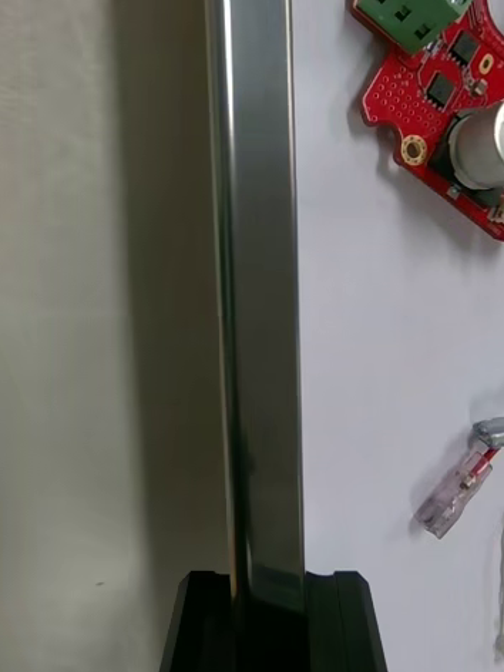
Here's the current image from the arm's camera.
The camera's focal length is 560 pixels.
Taking depth into account, the spot at <56, 210> and the spot at <143, 74> are 2.9 cm apart.
Straight-line distance, the spot at <382, 376> to the spot at <127, 655>: 8.1 cm.
The estimated depth of the spot at <56, 210> from the camera is 9.7 cm.
Measured in 3D, the distance from the spot at <192, 211> to the spot at <96, 33> is 3.4 cm.
Looking through the camera, the spot at <127, 655> is about 11.8 cm away.
Out of the spot at <192, 211> and the spot at <382, 376>, closest to the camera is the spot at <192, 211>.
